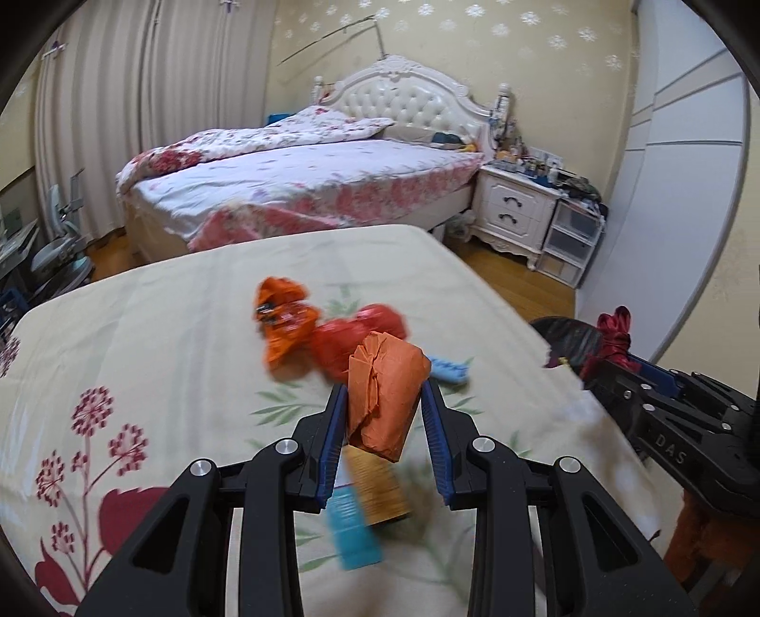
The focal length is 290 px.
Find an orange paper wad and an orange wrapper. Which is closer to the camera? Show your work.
Orange paper wad: at (383, 394), depth ~ 11.4 cm
Orange wrapper: at (280, 318), depth ~ 22.0 cm
Comparison: 11.4 < 22.0
Answer: orange paper wad
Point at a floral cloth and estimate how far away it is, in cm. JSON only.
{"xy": [143, 332], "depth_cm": 22.3}
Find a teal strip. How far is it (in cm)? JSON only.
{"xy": [354, 537], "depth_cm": 12.5}
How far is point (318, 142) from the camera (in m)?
1.419
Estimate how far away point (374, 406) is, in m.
0.110
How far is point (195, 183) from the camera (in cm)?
66.9
